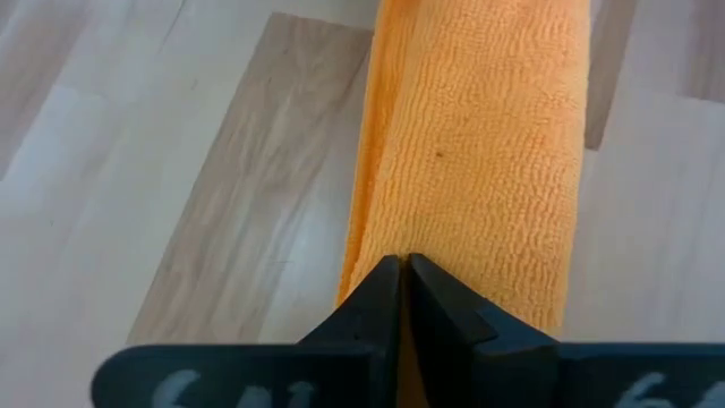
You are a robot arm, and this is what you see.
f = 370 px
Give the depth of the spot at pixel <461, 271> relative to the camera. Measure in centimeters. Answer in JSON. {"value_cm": 10.2}
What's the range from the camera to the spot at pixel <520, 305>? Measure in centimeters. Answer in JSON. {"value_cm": 9.9}
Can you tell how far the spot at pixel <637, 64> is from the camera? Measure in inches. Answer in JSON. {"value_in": 5.2}
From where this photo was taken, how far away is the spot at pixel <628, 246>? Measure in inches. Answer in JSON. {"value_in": 4.7}
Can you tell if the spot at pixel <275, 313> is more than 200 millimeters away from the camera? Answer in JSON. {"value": false}
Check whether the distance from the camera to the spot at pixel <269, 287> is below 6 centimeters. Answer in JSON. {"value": false}
